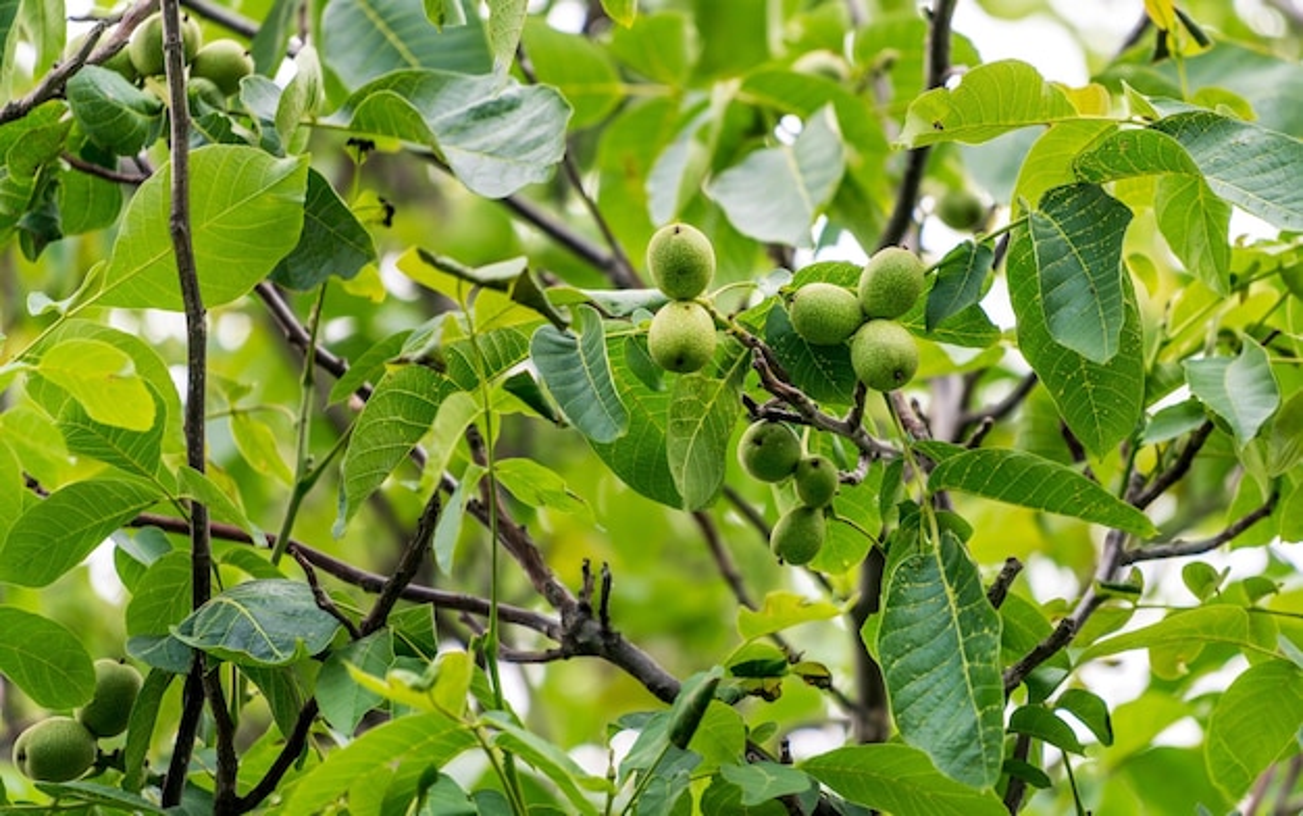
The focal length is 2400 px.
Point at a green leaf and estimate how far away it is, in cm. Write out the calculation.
Location: (943, 660)
Edge pixels: (925, 546), (966, 783)
Apparent size = √((966 − 925)² + (783 − 546)²) = 241 px
Physical size ≈ 13.0 cm
Distance from the camera = focal length × physical size / apparent size = 2400 × 13.0 / 241 = 129.5 cm
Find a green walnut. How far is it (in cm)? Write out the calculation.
Location: (55, 750)
Edge pixels: (15, 756), (94, 744)
Apparent size = √((94 − 15)² + (756 − 744)²) = 80 px
Physical size ≈ 4.9 cm
Distance from the camera = focal length × physical size / apparent size = 2400 × 4.9 / 80 = 147.0 cm
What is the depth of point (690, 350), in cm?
127.7
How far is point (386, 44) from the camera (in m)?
1.847
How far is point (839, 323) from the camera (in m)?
1.318
